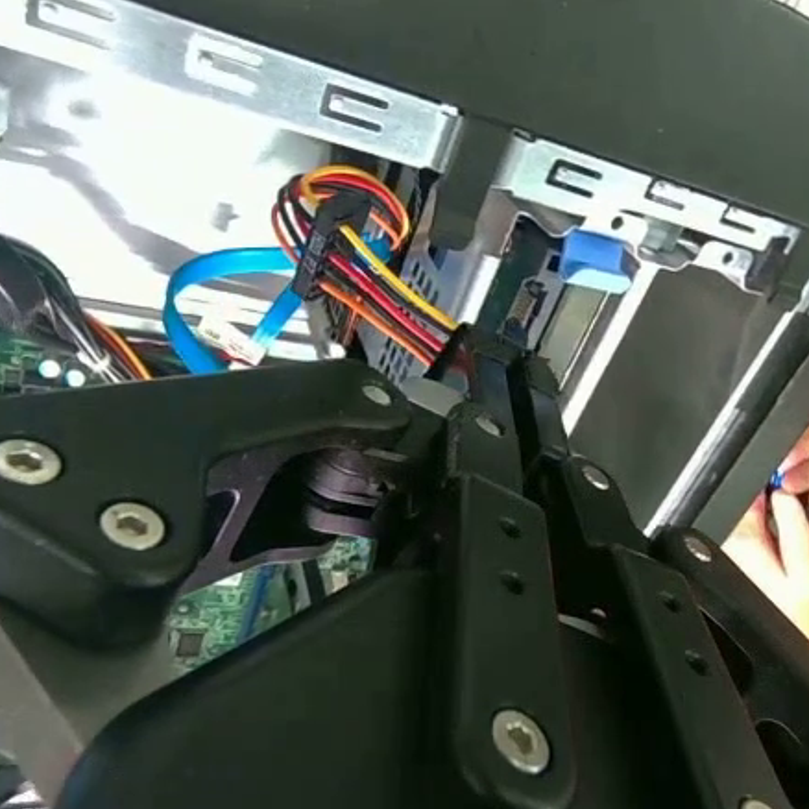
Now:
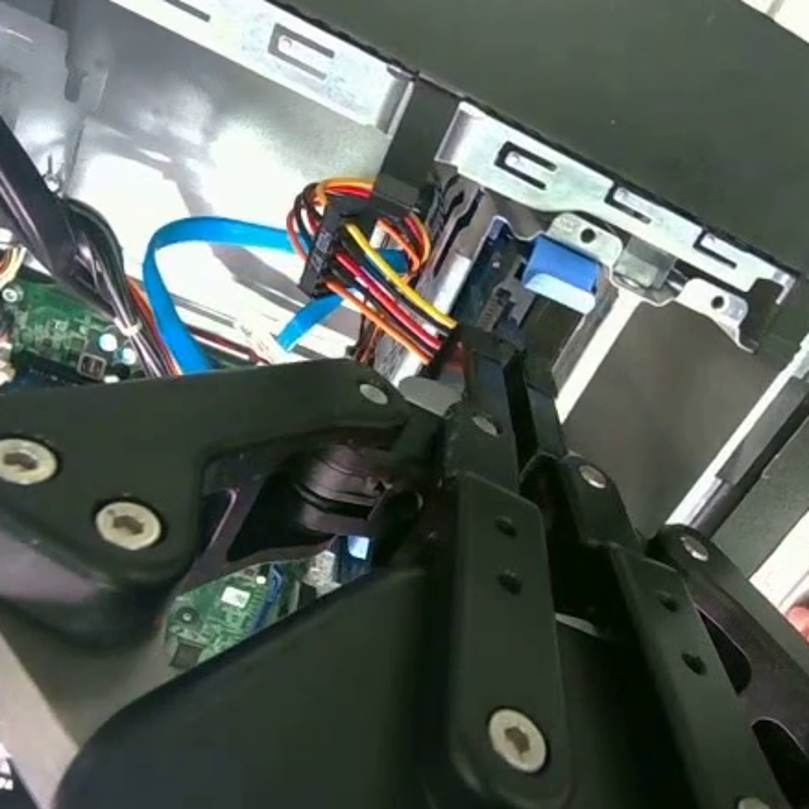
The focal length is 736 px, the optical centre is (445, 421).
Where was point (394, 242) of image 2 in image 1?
[378, 228]
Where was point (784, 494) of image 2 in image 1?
[794, 412]
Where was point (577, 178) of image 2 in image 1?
[620, 181]
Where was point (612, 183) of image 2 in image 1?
[650, 180]
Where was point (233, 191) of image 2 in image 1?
[147, 179]
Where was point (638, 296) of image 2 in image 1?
[656, 264]
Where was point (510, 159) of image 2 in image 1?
[560, 175]
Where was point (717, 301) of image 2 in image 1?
[727, 257]
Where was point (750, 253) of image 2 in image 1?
[768, 218]
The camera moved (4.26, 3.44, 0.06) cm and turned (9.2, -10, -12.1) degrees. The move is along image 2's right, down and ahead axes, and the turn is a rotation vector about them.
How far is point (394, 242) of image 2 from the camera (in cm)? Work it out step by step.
Match in image 1: (378, 228)
Lens distortion: small
Without the rotation = (378, 228) rotated by (-9.2, 10, 12.1) degrees = (535, 353)
Shift in x = 535 − 394 = 141 px
Pixels from centre = 535 − 445 = 90 px
Depth = (focal length × move right − pixels from centre × move ahead) ÷ shift = (736 × 4.26 − 90 × 0.06) ÷ 141 = (3135.36 − 5.4) ÷ 141 = 3129.96 ÷ 141 = 22.2 cm
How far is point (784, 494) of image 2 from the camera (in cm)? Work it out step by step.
Match in image 1: (794, 412)
Lens distortion: small
Without the rotation = (794, 412) rotated by (-9.2, 10, 12.1) degrees = (956, 634)
Shift in x = 956 − 784 = 172 px
Pixels from centre = 956 − 445 = 511 px
Depth = (focal length × move right − pixels from centre × move ahead) ÷ shift = (736 × 4.26 − 511 × 0.06) ÷ 172 = (3135.36 − 30.66) ÷ 172 = 3104.7 ÷ 172 = 18.1 cm
